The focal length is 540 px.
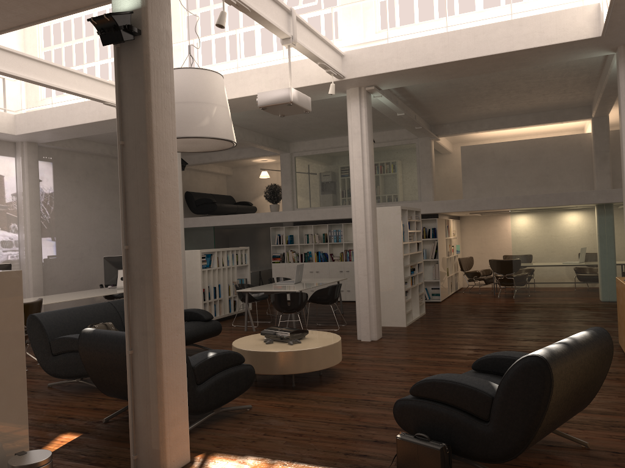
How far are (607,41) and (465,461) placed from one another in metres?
7.29

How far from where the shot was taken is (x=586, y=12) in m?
8.39

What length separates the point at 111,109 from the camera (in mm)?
12280

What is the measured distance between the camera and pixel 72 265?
16165 millimetres

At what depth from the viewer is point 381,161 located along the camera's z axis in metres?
17.3

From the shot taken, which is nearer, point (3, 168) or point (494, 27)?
point (494, 27)

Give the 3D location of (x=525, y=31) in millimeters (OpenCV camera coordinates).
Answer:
(3447, -3269, 8746)

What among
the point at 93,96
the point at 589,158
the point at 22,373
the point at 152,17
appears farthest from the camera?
the point at 589,158

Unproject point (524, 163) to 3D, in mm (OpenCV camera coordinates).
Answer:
(6237, -2073, 15915)

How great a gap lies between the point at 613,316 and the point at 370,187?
6475 mm

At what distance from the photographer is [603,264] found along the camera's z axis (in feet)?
46.5

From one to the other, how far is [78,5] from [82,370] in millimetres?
4842

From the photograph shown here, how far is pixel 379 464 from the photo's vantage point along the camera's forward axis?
16.1ft

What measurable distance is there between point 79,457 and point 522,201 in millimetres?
12583

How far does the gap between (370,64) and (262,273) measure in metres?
14.7

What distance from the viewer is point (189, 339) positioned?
30.8ft

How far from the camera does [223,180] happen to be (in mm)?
23848

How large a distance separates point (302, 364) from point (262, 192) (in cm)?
1651

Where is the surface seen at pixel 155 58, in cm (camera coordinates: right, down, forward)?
(-142, -160, 492)

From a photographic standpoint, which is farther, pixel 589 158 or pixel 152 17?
pixel 589 158

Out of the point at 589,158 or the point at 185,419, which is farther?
the point at 589,158

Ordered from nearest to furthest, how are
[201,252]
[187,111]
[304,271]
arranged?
1. [187,111]
2. [201,252]
3. [304,271]

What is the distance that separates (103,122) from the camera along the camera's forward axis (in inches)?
500
